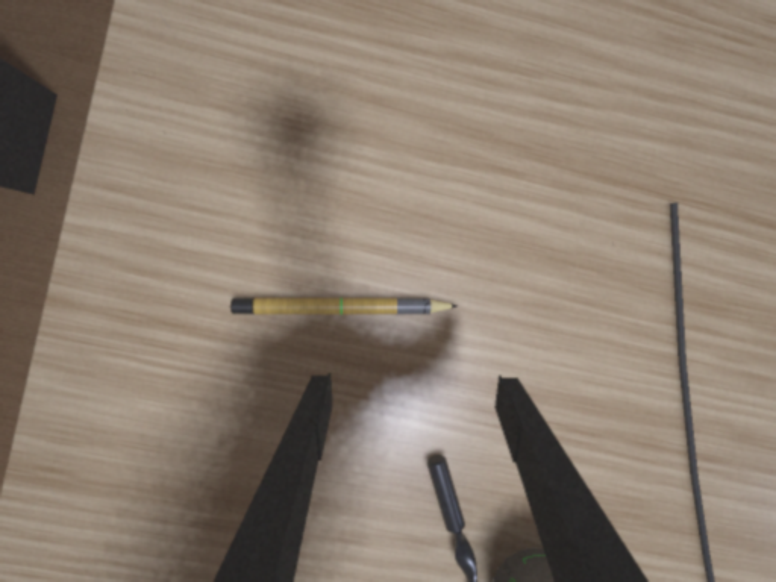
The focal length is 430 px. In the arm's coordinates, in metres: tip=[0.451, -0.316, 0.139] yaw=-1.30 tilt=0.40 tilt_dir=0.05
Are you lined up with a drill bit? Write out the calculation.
Drill bit: at (452, 514)
Spot straight below the gripper: (395, 359)
Gap right in the picture ≈ 0.033 m
Gap up in the picture ≈ -0.090 m
Picture right, in the arm's axes = (cos(yaw), sin(yaw)) = (cos(-1.30), sin(-1.30)) = (0.267, -0.964)
Picture up, in the arm's axes = (-sin(yaw), cos(yaw)) = (0.964, 0.267)
Move = gap right × picture right + gap up × picture up = 0.033 × (0.267, -0.964) + (-0.090) × (0.964, 0.267) = (-0.078, -0.056) m
Goal = tip + move = (0.451, -0.316) + (-0.078, -0.056) = (0.373, -0.372) m
Length of the move = √((-0.078)² + (-0.056)²) = 0.096 m
Lined up (within 0.02 m)? 0.096 ≥ 0.02, so no
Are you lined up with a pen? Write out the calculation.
Pen: at (335, 305)
Spot straight below the gripper: (395, 359)
Gap right in the picture ≈ -0.037 m
Gap up in the picture ≈ 0.033 m
Picture right, in the arm's axes = (cos(yaw), sin(yaw)) = (cos(-1.30), sin(-1.30)) = (0.267, -0.964)
Picture up, in the arm's axes = (-sin(yaw), cos(yaw)) = (0.964, 0.267)
Move = gap right × picture right + gap up × picture up = -0.037 × (0.267, -0.964) + 0.033 × (0.964, 0.267) = (0.022, 0.044) m
Goal = tip + move = (0.451, -0.316) + (0.022, 0.044) = (0.473, -0.272) m
Length of the move = √(0.022² + 0.044²) = 0.049 m
Lined up (within 0.02 m)? 0.049 ≥ 0.02, so no
